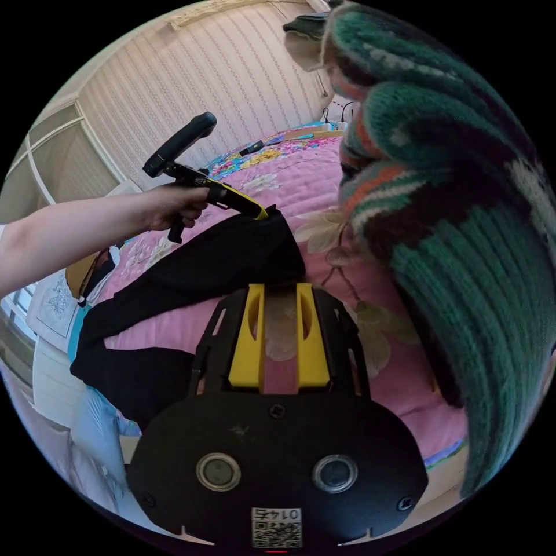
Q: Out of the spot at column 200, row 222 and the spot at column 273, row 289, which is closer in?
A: spot at column 273, row 289
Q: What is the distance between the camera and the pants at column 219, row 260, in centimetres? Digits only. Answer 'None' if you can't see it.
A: 25.2
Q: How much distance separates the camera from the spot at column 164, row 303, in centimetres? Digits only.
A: 25.1
